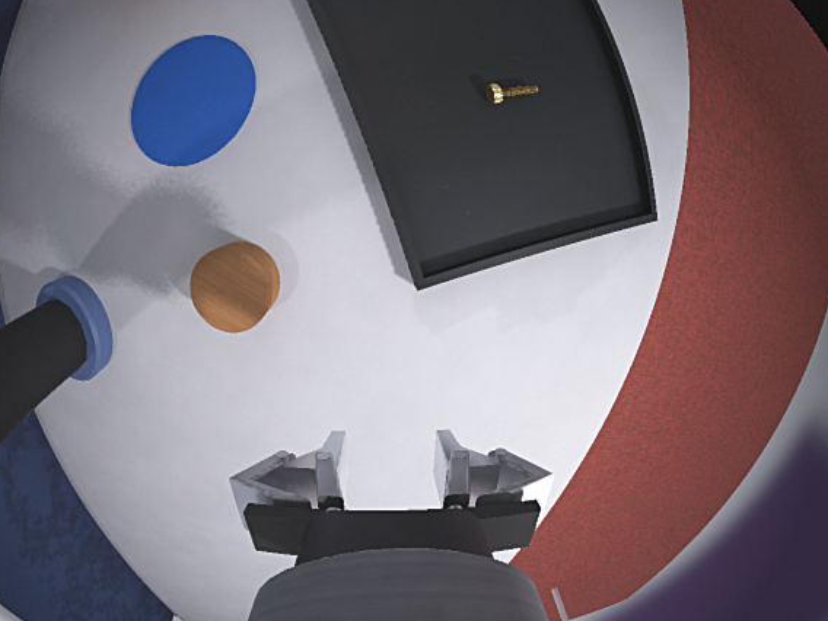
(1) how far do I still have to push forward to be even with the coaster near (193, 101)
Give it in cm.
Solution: 5.3 cm
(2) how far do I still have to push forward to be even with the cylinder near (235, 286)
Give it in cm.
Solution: 5.7 cm
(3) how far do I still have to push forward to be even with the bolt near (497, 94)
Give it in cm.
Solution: 5.1 cm
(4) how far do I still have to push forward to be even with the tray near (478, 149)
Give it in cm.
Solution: 6.8 cm
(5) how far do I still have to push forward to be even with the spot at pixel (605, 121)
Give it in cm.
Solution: 6.5 cm
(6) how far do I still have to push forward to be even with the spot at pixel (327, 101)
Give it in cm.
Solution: 6.3 cm
